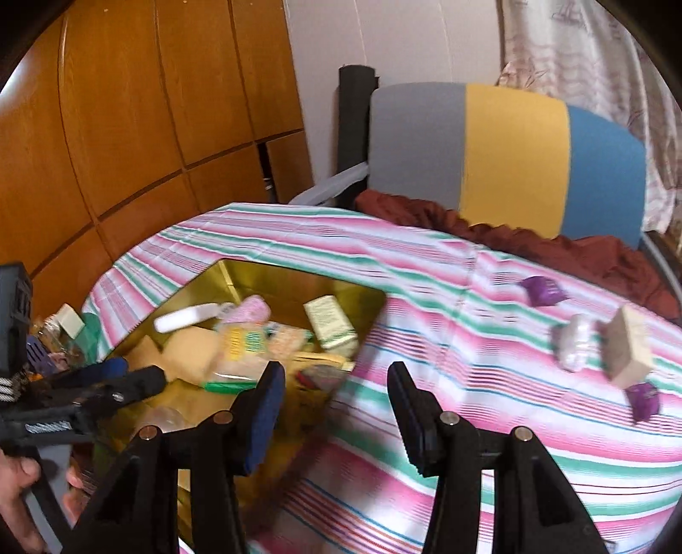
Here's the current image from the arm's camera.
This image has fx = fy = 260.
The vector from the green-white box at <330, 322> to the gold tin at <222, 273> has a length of 8.7 in.
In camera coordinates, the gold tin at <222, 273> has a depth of 15.1 in.
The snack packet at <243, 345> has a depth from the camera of 8.7 in.
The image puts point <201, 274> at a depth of 13.8 in.
